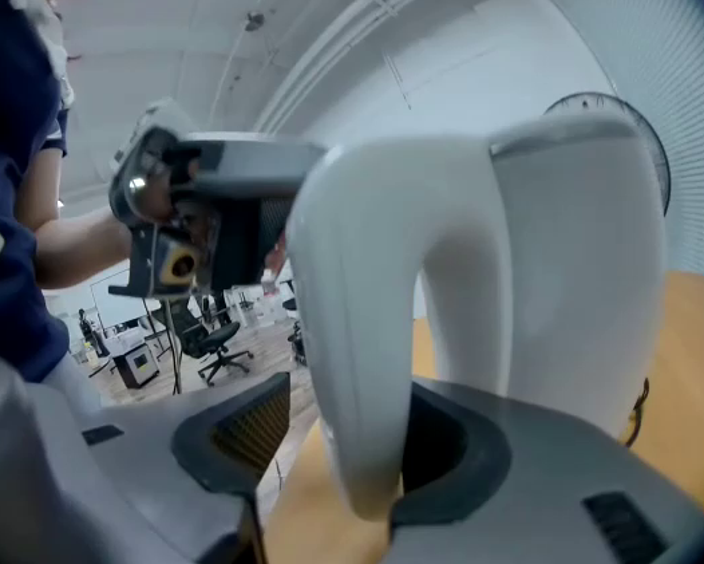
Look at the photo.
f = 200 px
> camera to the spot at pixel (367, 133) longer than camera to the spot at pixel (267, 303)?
No.
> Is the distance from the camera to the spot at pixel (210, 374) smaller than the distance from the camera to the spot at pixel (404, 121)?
No.
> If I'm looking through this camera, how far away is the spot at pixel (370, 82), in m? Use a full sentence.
The distance between the lens and the spot at pixel (370, 82) is 1.5 m.
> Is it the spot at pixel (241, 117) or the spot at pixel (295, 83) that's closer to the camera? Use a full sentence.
When the spot at pixel (241, 117) and the spot at pixel (295, 83) are compared by distance to the camera, the closer is the spot at pixel (295, 83).
